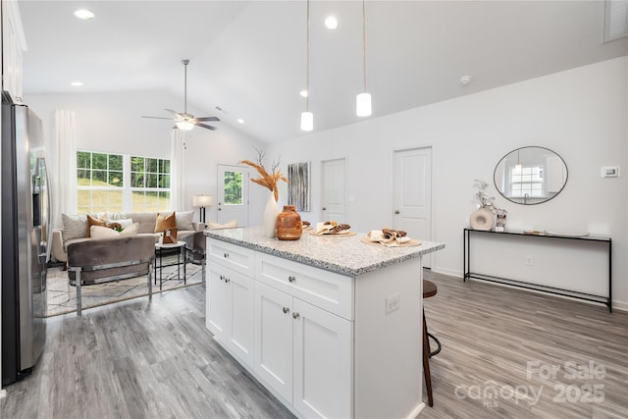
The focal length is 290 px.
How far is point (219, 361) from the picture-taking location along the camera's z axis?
2.05 meters

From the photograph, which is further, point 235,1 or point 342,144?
point 342,144

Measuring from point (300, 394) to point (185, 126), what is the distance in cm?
427

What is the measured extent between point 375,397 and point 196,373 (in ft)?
4.14

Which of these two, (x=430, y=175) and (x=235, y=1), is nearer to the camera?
(x=235, y=1)

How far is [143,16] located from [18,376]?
3.49 metres

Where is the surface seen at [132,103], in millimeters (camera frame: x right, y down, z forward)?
(-3743, -2191, 5895)

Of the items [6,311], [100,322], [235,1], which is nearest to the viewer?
[6,311]

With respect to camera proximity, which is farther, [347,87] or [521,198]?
[347,87]

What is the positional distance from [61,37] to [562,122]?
576 centimetres

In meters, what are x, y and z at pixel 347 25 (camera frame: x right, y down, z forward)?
(0.40, -2.18, 3.37)

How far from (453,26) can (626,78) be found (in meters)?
1.80

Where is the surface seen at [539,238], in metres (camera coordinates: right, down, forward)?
(2.76, 0.36, 3.50)

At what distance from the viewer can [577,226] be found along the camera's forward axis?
10.6ft

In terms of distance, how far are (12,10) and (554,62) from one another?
5.14 metres

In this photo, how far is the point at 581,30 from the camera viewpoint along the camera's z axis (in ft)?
9.04

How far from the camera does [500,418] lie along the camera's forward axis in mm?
1536

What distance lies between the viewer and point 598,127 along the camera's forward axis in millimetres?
3078

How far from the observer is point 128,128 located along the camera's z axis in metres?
5.86

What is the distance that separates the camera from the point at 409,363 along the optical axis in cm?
152

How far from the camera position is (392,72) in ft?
12.8

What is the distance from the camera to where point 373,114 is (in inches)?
197

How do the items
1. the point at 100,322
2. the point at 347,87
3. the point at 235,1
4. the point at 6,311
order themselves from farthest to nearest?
the point at 347,87 > the point at 235,1 > the point at 100,322 > the point at 6,311
